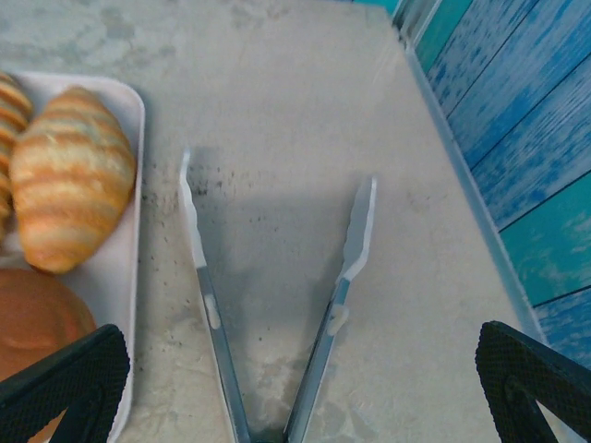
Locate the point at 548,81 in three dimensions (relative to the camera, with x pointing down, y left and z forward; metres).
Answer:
(-0.122, -0.225, 0.317)

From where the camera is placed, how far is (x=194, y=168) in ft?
0.924

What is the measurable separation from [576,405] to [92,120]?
10.52 inches

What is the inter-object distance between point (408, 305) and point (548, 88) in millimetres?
234

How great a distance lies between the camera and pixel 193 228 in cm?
22.6

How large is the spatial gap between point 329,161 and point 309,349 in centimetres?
15.8

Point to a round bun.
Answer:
(32, 323)

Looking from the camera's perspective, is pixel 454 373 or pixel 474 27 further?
pixel 474 27

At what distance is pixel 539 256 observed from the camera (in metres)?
0.331

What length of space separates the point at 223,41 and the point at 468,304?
329 mm

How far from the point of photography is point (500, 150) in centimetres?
37.1

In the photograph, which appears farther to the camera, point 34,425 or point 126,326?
point 126,326

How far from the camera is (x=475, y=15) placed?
39.9 centimetres

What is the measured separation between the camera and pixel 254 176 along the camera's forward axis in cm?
29.1

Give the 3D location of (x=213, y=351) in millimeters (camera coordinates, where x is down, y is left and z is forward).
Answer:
(81, 50, 221)

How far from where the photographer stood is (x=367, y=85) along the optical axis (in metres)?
0.379

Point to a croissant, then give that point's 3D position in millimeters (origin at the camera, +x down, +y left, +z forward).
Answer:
(69, 175), at (-26, 132, 210)

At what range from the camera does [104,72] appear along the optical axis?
0.307 meters

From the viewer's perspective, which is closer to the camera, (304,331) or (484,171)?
(304,331)
